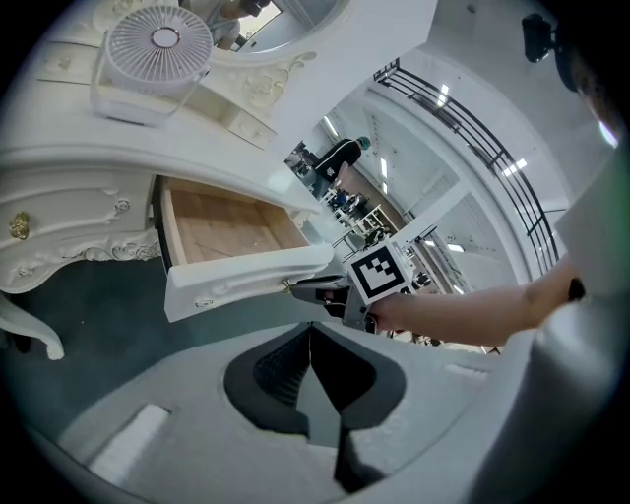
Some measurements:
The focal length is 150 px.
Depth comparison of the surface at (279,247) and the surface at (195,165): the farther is the surface at (279,247).
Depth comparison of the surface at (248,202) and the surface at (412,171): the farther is the surface at (412,171).
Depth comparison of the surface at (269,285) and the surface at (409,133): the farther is the surface at (409,133).
